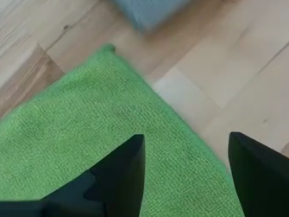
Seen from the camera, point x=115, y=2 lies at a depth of 8.1 inches.
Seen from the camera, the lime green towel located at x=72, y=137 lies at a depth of 7.5 inches.
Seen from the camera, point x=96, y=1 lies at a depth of 8.2 inches.
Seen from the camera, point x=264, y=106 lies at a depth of 6.9 inches.
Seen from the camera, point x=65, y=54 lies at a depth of 8.1 inches.
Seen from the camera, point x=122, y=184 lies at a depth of 2.8 inches.
